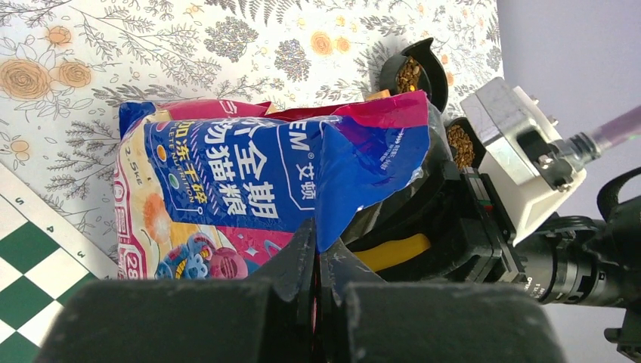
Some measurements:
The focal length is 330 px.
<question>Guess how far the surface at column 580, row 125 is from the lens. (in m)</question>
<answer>0.675 m, roughly.</answer>
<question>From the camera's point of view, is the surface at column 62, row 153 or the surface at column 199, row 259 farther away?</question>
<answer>The surface at column 62, row 153 is deeper.</answer>
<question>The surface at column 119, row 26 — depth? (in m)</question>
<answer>Maybe 0.357 m.</answer>
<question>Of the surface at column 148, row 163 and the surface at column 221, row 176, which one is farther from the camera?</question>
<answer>the surface at column 148, row 163</answer>
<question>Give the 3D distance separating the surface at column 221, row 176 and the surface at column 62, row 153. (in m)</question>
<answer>Close to 0.261 m.</answer>
